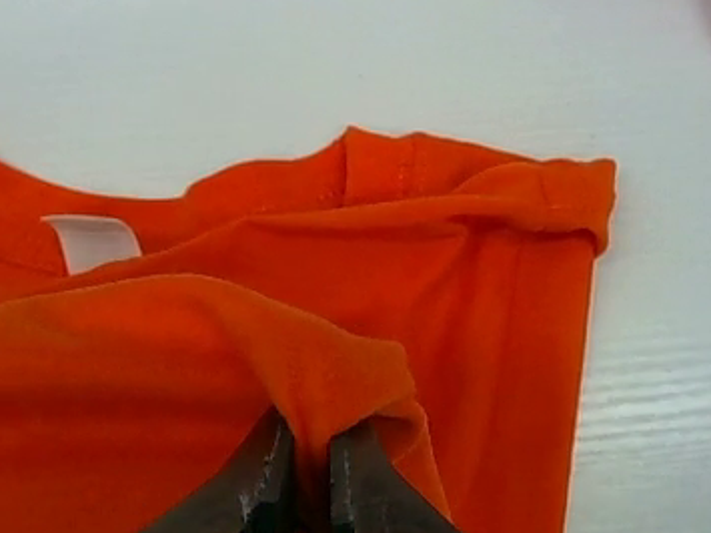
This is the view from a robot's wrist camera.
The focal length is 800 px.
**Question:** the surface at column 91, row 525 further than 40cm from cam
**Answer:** no

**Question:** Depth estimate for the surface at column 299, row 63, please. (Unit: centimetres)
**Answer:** The depth is 26.6cm.

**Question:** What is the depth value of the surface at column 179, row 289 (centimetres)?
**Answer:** Looks like 18.3cm.

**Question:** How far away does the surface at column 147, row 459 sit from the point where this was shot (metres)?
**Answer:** Approximately 0.194m.

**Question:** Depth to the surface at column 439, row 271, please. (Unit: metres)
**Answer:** Somewhere near 0.228m.

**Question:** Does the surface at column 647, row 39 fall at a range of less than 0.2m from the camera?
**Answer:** no

